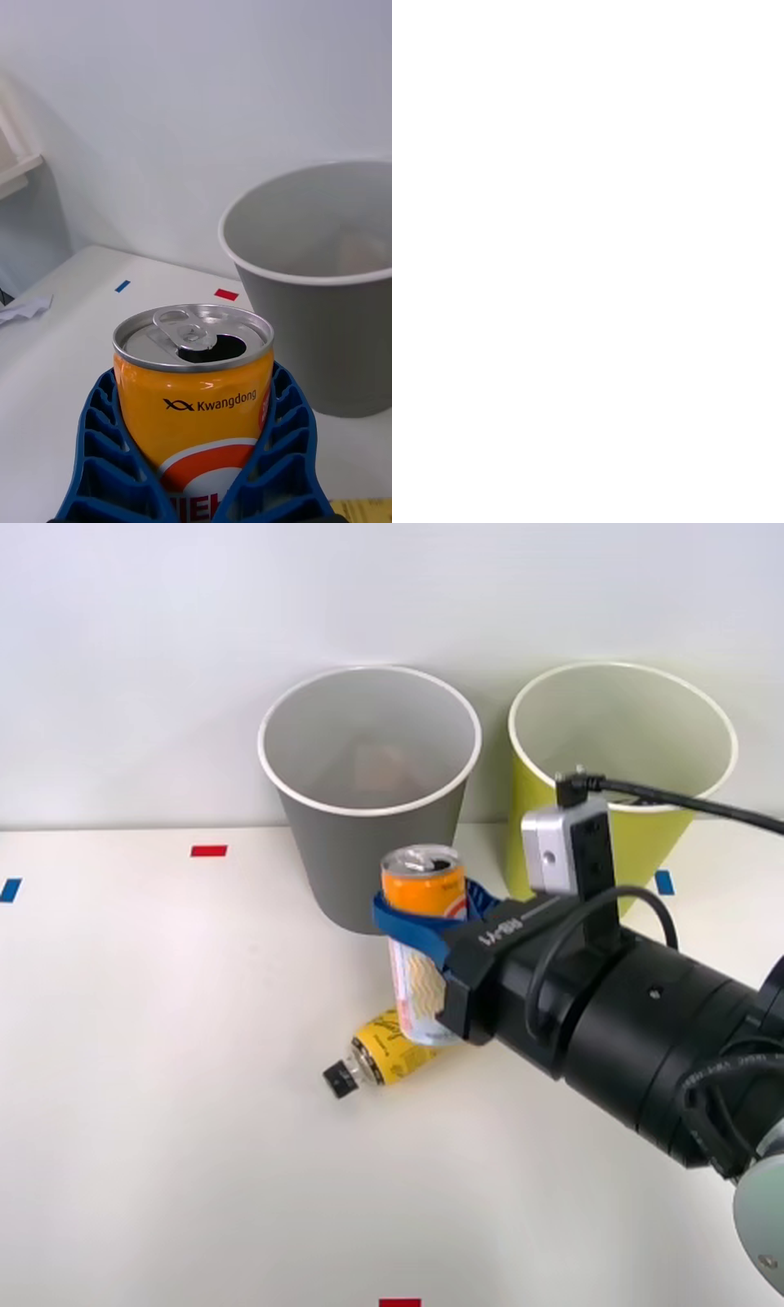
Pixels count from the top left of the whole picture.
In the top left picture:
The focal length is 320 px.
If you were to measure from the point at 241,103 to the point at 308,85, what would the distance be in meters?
0.086

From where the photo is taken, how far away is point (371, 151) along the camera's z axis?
344mm

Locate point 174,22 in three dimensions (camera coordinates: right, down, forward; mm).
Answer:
(-24, -292, 387)

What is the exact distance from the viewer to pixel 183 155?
51.1cm

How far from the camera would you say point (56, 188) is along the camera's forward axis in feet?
2.607

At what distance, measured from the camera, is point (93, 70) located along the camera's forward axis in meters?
0.510

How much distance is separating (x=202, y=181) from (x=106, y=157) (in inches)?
8.62

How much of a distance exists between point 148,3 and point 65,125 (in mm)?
318

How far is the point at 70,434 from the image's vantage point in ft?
1.395

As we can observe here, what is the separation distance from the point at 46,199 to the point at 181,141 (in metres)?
0.528

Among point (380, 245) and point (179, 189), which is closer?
point (380, 245)

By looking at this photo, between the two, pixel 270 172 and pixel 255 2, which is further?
pixel 270 172

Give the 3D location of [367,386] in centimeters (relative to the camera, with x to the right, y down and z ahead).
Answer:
(16.8, 12.1, 30.9)

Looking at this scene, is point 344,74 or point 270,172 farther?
point 270,172

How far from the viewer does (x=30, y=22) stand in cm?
52.4

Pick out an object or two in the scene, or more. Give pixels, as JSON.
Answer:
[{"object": "slim orange-topped metal drink can", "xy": [193, 392]}]

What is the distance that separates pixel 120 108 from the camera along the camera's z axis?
525 millimetres

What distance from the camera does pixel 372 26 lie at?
286 millimetres
